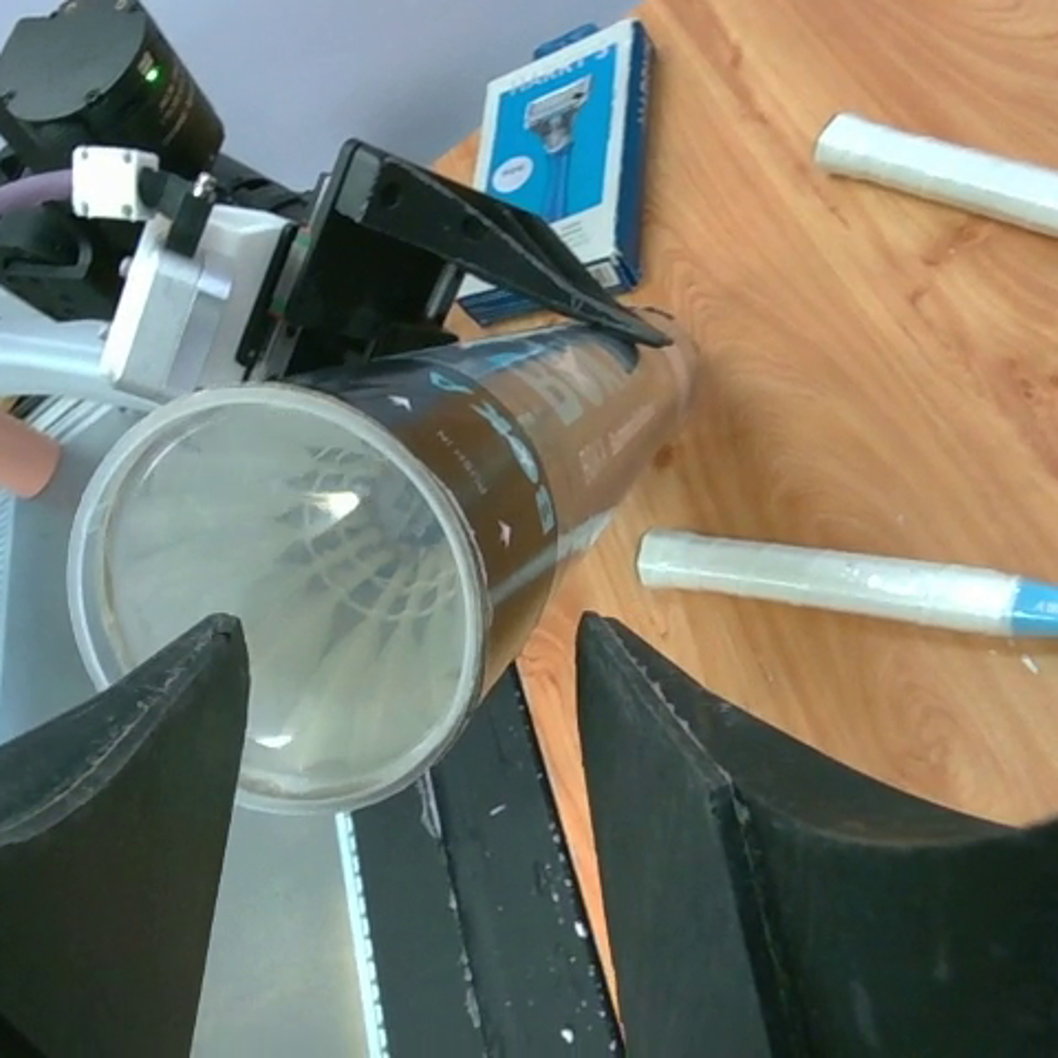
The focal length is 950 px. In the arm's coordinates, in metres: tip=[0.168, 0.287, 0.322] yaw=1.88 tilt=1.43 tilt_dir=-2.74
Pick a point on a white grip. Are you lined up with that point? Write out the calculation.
White grip: at (926, 594)
Where the gripper would land if it went straight down: (842, 895)
Error right in the picture ≈ 0.062 m
Error up in the picture ≈ 0.104 m
Picture right, in the arm's axes = (cos(yaw), sin(yaw)) = (cos(1.88), sin(1.88)) = (-0.304, 0.953)
Picture up, in the arm's axes = (-sin(yaw), cos(yaw)) = (-0.953, -0.304)
Move = error right × picture right + error up × picture up = 0.062 × (-0.304, 0.953) + 0.104 × (-0.953, -0.304) = (-0.118, 0.027) m
Goal = tip + move = (0.168, 0.287) + (-0.118, 0.027) = (0.050, 0.314) m
Length of the move = √((-0.118)² + 0.027²) = 0.121 m
Lined up (within 0.02 m)? 0.121 ≥ 0.02, so no
